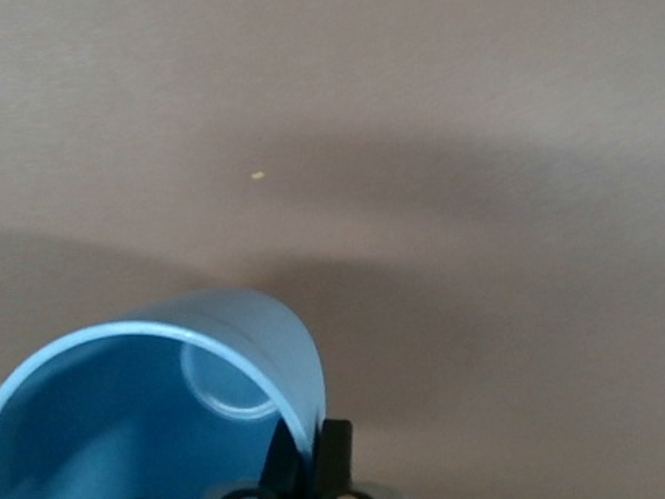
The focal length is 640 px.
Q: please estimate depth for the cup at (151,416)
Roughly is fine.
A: About 8 in.
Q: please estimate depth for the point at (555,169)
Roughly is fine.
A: About 11 in.
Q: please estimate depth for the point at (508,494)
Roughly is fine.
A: About 13 in.
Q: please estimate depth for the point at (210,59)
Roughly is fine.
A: About 10 in.
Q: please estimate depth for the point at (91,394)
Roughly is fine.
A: About 7 in.
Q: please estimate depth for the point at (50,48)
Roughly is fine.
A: About 10 in.
